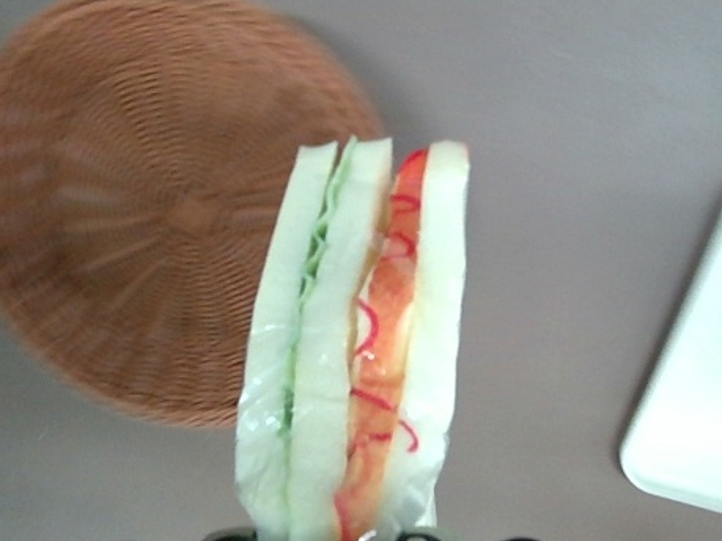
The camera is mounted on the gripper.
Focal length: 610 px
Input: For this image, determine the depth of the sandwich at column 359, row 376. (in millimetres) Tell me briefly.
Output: Estimated at 135 mm.
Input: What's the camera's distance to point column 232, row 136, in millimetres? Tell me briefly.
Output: Roughly 423 mm from the viewpoint.
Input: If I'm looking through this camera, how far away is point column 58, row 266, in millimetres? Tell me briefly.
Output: 469 mm.
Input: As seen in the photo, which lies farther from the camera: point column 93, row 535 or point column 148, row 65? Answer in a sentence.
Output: That's point column 93, row 535.
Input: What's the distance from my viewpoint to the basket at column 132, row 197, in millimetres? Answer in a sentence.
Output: That's 448 mm.
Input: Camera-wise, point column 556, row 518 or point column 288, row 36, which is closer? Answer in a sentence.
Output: Point column 288, row 36 is closest.
